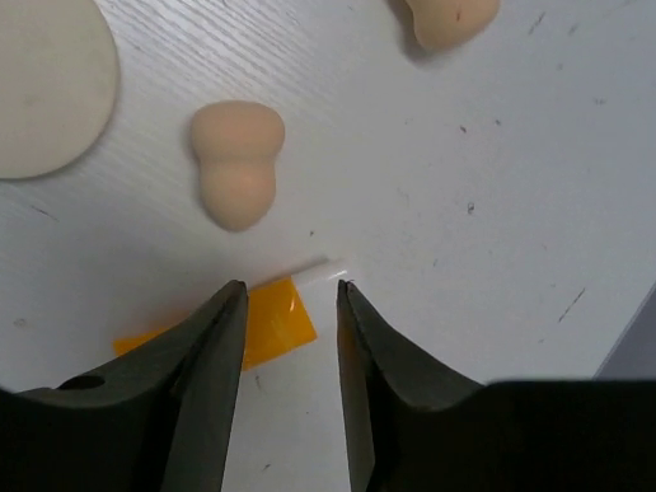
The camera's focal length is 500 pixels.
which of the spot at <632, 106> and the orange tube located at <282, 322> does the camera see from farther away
spot at <632, 106>

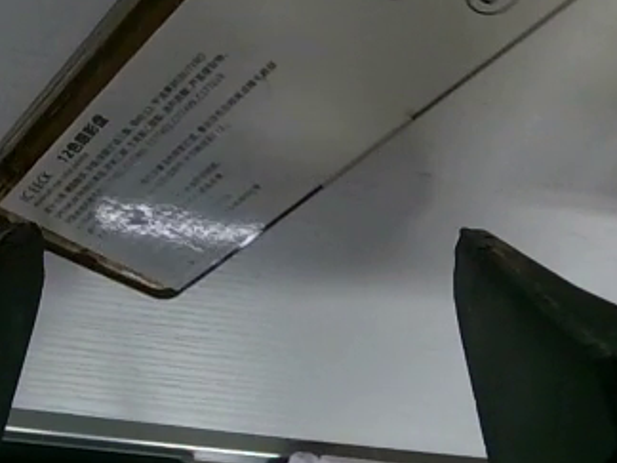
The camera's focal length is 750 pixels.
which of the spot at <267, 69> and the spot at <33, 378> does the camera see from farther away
spot at <33, 378>

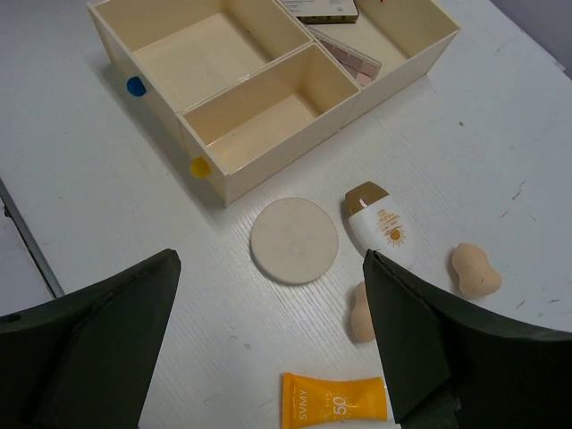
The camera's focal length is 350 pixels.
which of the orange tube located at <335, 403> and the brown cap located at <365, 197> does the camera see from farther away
brown cap

